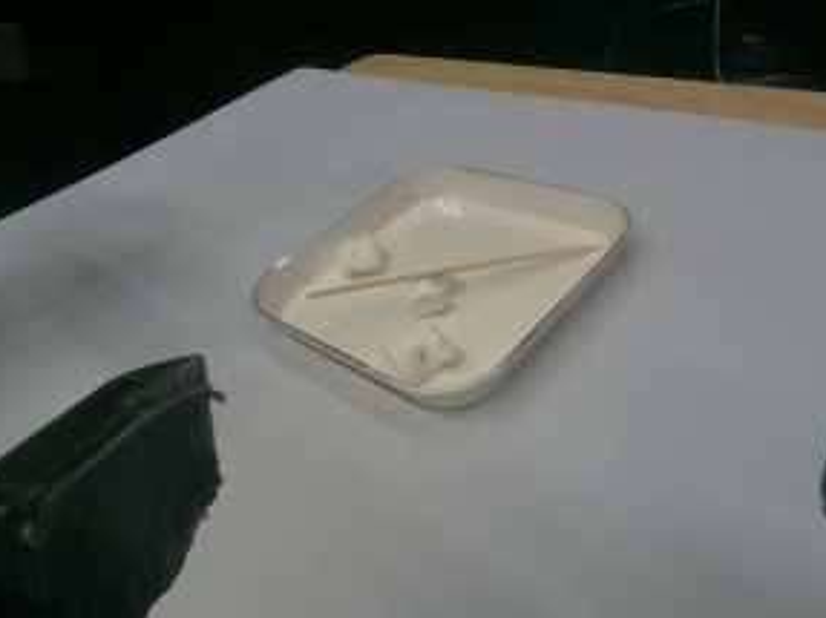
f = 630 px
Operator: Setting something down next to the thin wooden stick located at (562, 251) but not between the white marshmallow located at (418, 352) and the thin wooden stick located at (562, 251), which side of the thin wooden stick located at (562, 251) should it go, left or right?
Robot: right
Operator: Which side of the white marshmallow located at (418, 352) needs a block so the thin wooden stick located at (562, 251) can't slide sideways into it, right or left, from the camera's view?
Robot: right
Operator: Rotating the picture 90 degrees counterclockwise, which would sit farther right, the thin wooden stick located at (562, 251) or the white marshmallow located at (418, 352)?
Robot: the white marshmallow
